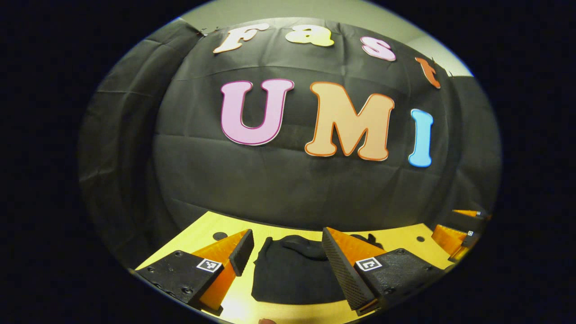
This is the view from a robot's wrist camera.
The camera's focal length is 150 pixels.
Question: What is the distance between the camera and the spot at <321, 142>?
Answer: 0.475 meters

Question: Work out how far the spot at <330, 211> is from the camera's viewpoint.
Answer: 0.511 meters

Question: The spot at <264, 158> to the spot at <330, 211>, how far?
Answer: 0.342 meters

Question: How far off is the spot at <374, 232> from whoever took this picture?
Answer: 0.452 meters

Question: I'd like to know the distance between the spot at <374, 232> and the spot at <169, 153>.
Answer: 1.013 meters

